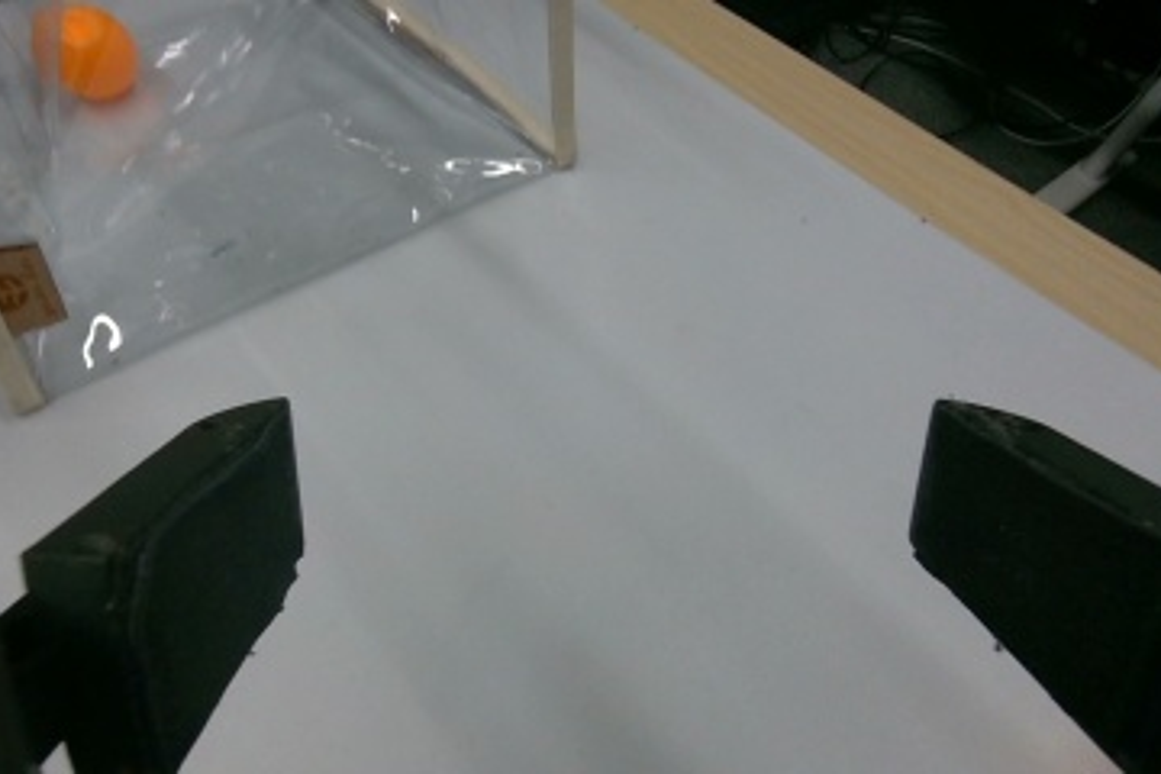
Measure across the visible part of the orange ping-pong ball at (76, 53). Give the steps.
Actual span ≈ 4.9 cm
Edge pixels: (33, 53), (137, 53)
Span in the image = 137 − 33 = 104 px
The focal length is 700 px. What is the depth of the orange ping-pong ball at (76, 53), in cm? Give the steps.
Depth = focal length × actual span / span in the image = 700 × 4.9 / 104 = 33.0 cm
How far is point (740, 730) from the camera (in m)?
0.201
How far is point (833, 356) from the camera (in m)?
0.280
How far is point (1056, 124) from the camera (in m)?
1.428
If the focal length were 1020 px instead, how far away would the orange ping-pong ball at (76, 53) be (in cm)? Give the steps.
Depth = focal length × actual span / span in the image = 1020 × 4.9 / 104 = 48.1 cm
